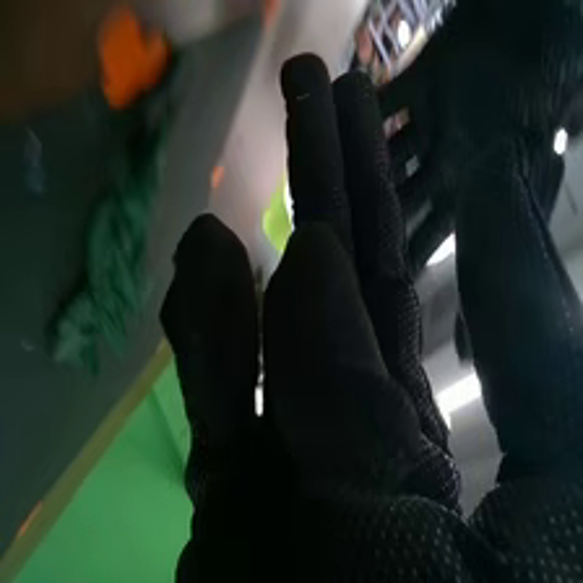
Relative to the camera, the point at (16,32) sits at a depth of 0.067 metres.
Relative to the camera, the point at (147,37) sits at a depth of 0.101 metres.
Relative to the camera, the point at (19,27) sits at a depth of 0.067 metres.
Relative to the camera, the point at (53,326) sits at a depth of 0.143 metres.
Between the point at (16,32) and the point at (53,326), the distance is 0.104 metres.
